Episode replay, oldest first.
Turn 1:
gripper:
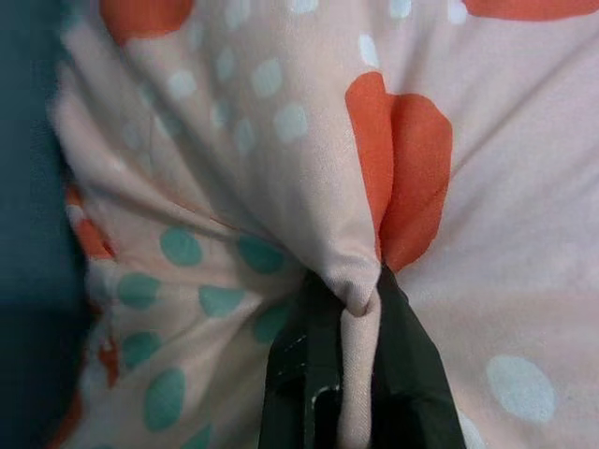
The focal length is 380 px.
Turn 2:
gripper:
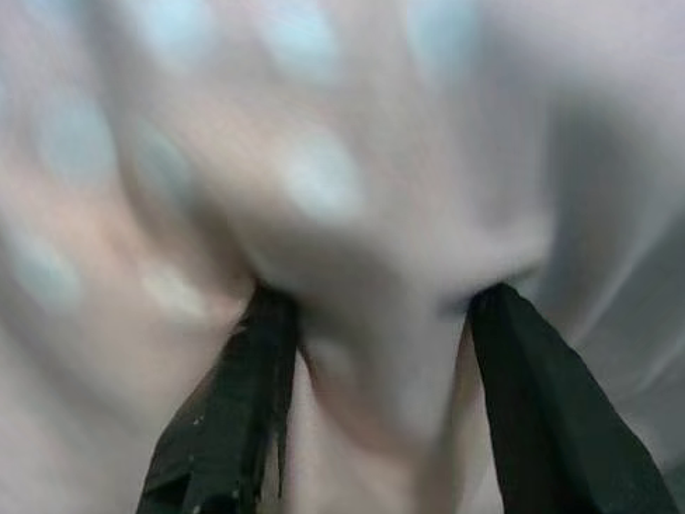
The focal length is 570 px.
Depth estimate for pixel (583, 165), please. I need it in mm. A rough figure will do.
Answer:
81
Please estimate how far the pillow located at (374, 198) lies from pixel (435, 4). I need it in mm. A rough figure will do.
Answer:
25
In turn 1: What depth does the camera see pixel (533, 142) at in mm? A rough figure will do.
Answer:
96
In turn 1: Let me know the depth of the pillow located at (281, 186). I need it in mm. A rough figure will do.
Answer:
77
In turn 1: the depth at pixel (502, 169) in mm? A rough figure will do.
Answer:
95
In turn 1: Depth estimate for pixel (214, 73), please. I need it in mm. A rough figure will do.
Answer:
92
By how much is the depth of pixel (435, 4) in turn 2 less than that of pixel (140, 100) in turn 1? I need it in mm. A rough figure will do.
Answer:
43
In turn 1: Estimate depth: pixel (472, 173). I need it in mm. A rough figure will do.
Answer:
93
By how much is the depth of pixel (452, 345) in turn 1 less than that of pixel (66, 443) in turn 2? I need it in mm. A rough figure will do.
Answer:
26
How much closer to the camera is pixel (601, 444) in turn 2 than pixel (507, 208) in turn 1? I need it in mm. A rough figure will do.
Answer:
23
